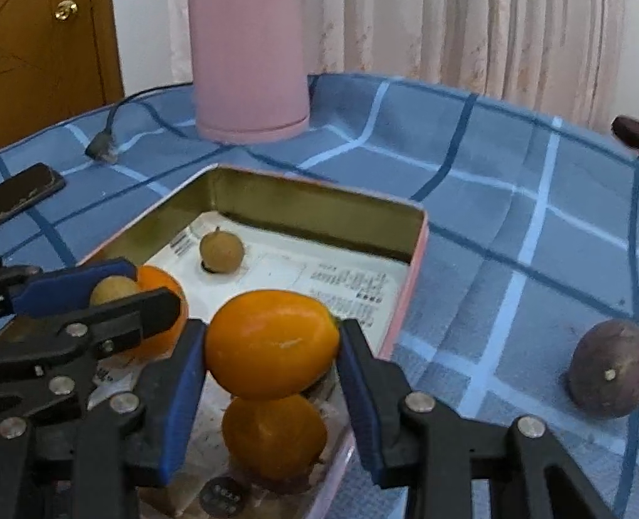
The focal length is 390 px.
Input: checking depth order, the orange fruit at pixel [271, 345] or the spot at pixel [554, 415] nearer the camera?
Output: orange fruit at pixel [271, 345]
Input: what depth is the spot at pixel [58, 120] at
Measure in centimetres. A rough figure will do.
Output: 85
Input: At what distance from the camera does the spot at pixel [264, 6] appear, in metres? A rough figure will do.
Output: 0.32
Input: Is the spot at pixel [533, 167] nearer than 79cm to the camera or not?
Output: yes
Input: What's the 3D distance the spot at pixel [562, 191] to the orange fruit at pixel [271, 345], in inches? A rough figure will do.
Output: 13
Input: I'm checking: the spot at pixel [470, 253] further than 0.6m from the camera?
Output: no
